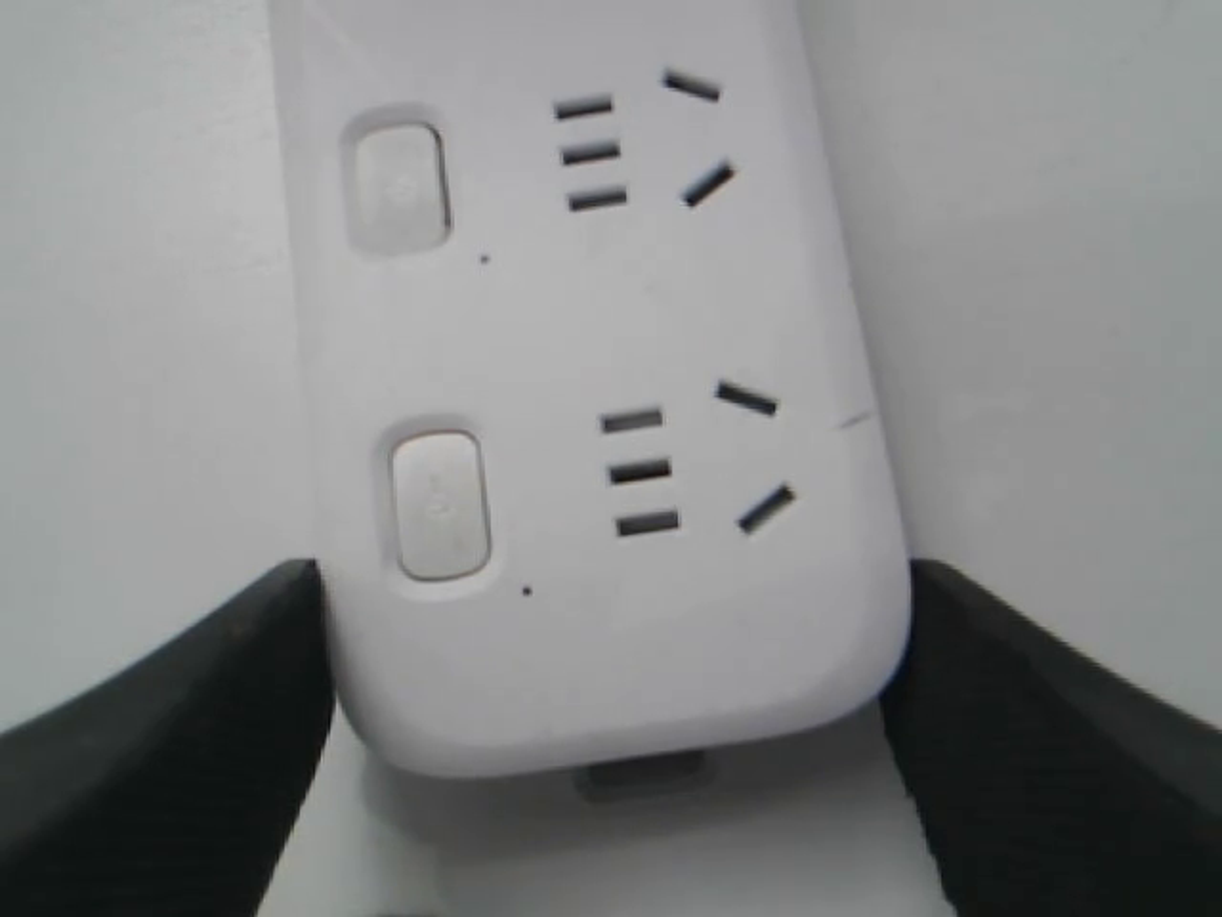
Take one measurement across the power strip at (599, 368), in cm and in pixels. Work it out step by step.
Real size ≈ 6.7 cm
Edge pixels: (309, 395), (862, 345)
Size in pixels = √((862 - 309)² + (395 - 345)²) = 555 px
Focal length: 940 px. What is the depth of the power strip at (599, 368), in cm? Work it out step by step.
Depth = focal length × real size / size in pixels = 940 × 6.7 / 555 = 11.3 cm
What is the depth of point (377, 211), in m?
0.118
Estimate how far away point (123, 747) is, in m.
0.074
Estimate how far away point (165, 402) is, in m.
0.151
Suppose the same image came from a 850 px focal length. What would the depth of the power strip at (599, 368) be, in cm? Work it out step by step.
Depth = focal length × real size / size in pixels = 850 × 6.7 / 555 = 10.3 cm
